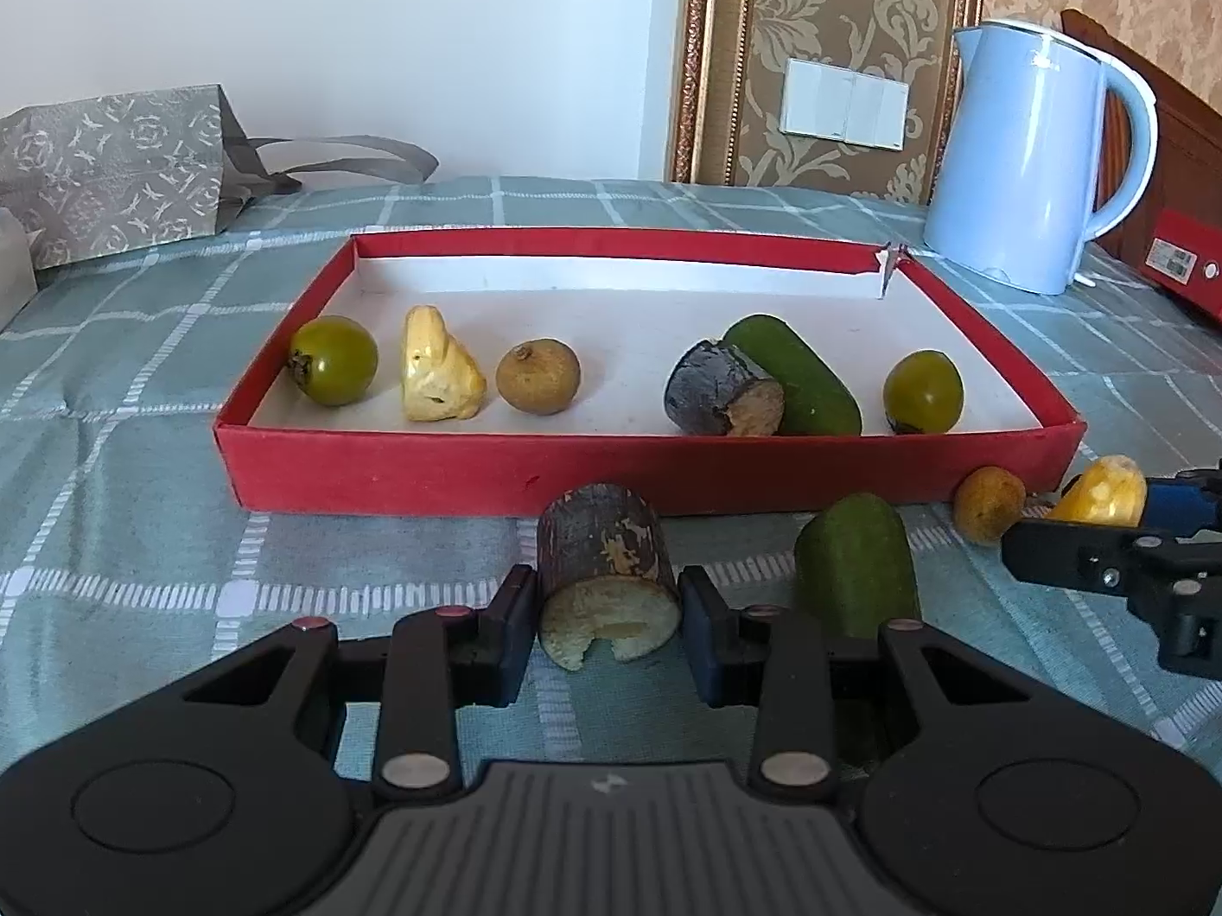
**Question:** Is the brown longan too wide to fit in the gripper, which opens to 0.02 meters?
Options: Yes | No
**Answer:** Yes

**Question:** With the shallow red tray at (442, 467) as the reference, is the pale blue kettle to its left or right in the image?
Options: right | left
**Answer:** right

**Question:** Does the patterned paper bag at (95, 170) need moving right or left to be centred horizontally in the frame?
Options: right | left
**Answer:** right

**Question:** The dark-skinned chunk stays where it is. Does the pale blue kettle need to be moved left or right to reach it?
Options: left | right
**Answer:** left

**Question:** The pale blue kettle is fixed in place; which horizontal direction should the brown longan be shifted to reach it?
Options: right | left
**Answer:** right

